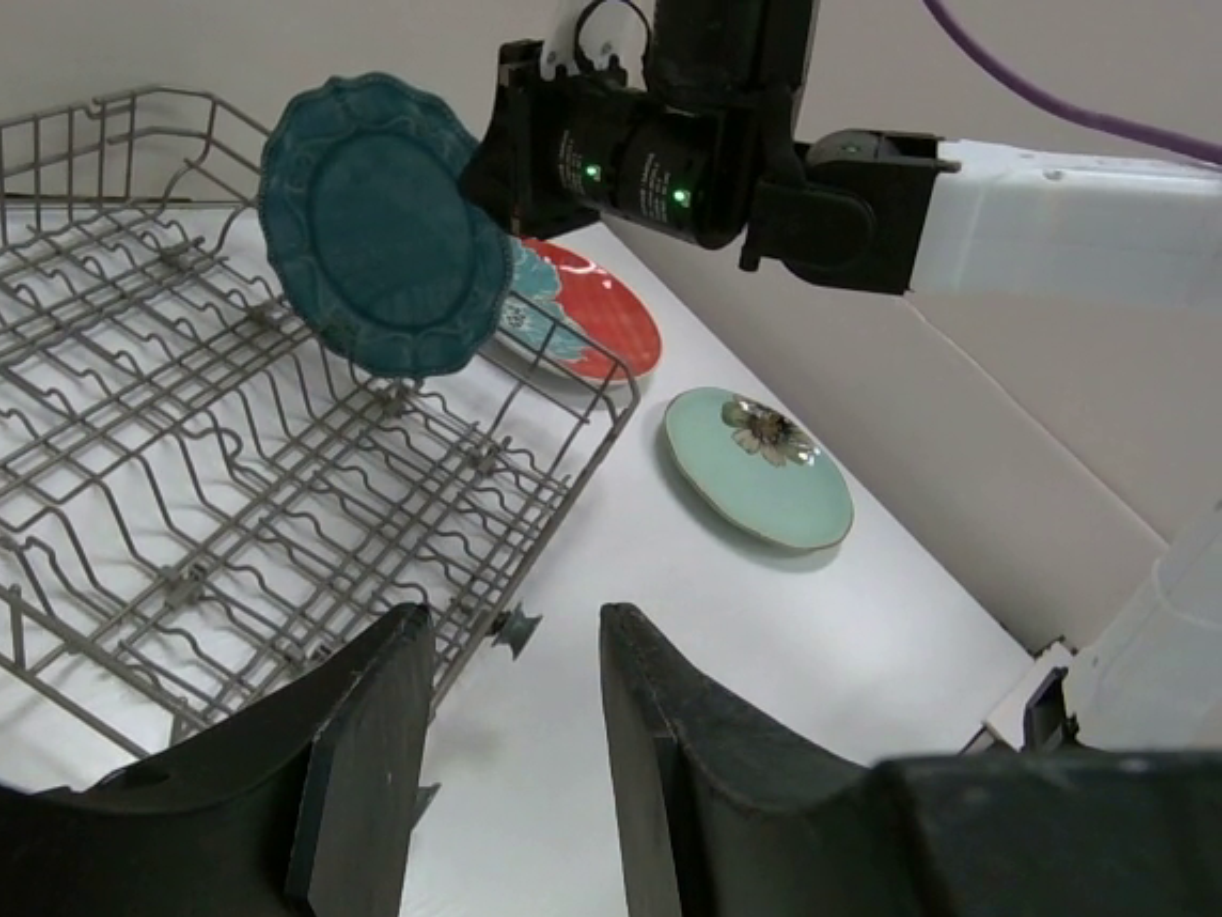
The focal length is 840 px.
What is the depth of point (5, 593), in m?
0.428
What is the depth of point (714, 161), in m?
0.375
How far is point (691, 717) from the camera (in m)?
0.090
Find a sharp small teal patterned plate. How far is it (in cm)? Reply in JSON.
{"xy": [398, 272], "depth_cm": 57.4}
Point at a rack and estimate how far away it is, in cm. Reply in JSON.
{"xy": [127, 482], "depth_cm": 50.1}
